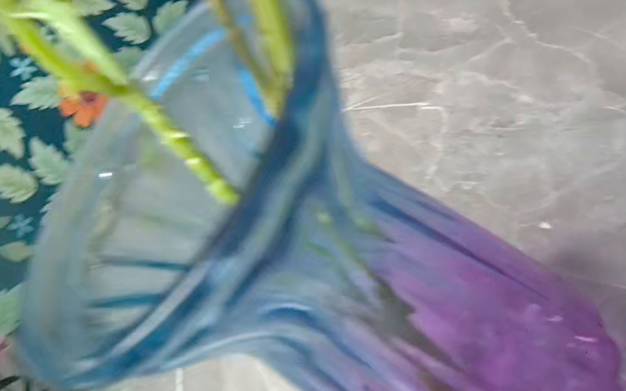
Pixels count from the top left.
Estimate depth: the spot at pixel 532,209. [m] I'd say 0.295 meters.
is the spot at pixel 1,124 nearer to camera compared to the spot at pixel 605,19 No.
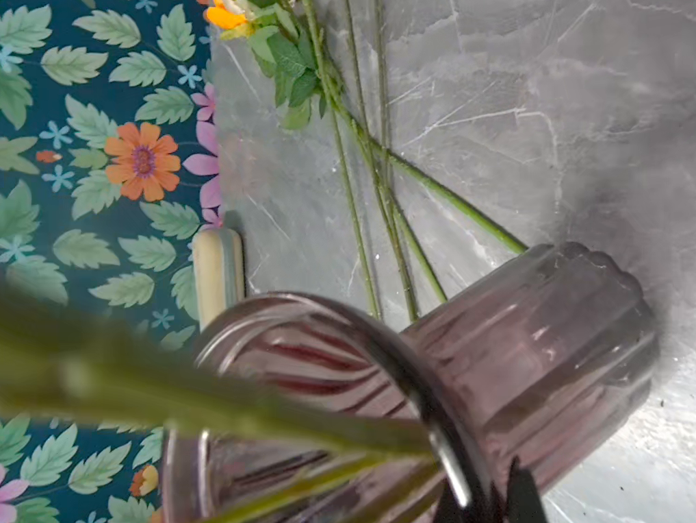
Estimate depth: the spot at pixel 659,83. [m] I'd say 0.215 meters.
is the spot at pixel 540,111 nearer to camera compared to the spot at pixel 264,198 Yes.
